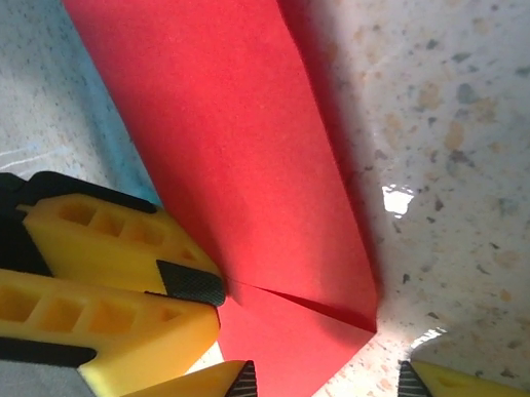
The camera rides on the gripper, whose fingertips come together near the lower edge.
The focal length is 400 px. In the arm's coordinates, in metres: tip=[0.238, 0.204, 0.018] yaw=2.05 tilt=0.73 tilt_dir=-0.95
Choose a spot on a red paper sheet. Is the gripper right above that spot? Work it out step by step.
Red paper sheet: pixel (198, 61)
Spot straight below the gripper: (356, 353)
Error right in the image: about -0.046 m
Error up in the image: about 0.063 m
Image right, in the arm's axes = (cos(yaw), sin(yaw)) = (cos(2.05), sin(2.05)) = (-0.461, 0.887)
Image up, in the arm's axes = (-sin(yaw), cos(yaw)) = (-0.887, -0.461)
Move = error right * image right + error up * image up = -0.046 * (-0.461, 0.887) + 0.063 * (-0.887, -0.461) = (-0.035, -0.070) m
Goal = tip + move = (0.238, 0.204) + (-0.035, -0.070) = (0.203, 0.134) m
Length of the move = sqrt((-0.035)^2 + (-0.070)^2) = 0.078 m
Lined up (within 0.02 m)? 0.078 >= 0.02, so no
